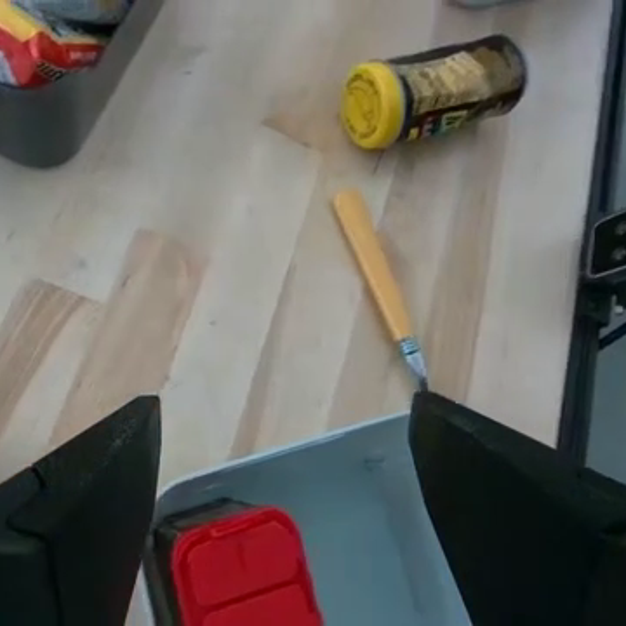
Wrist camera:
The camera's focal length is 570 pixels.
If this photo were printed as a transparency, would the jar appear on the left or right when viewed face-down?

left

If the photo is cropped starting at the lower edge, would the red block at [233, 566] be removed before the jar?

yes

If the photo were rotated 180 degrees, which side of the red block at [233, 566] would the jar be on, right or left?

left

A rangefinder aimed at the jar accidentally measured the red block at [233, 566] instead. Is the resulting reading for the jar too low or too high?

too low

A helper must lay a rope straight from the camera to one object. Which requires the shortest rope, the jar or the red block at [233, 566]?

the red block

